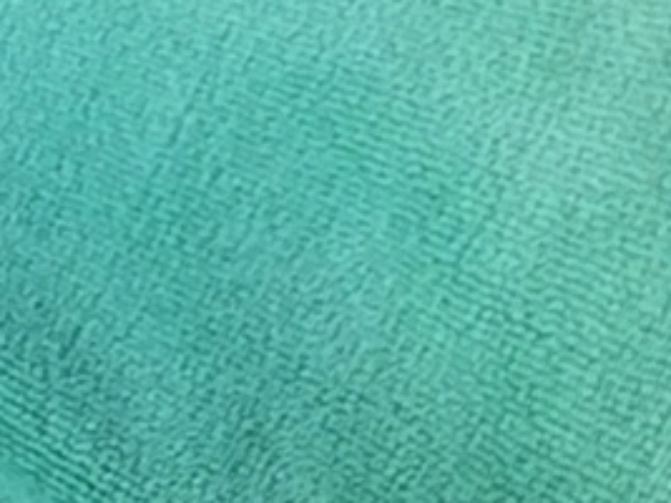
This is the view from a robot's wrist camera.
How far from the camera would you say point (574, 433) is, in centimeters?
9.0 cm.

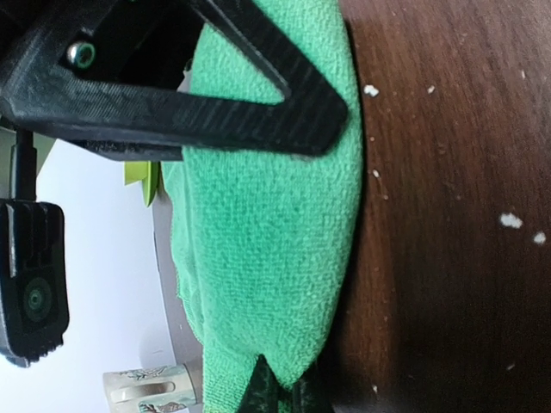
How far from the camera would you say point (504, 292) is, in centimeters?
4.7 cm.

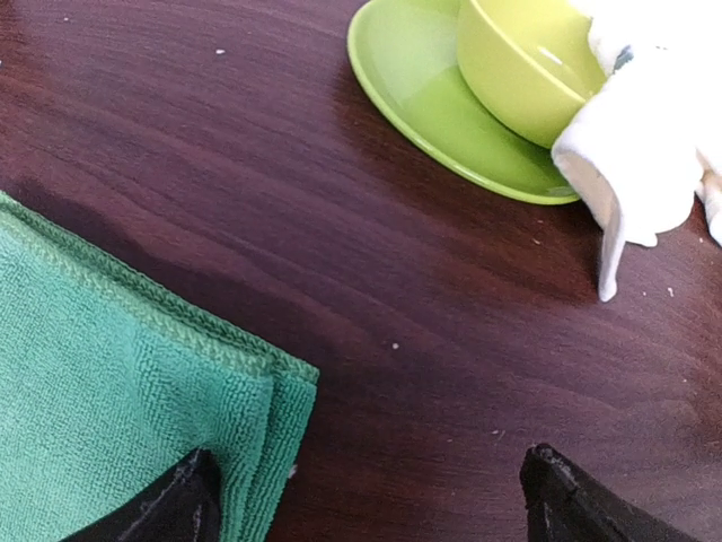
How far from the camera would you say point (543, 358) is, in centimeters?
14.1 cm.

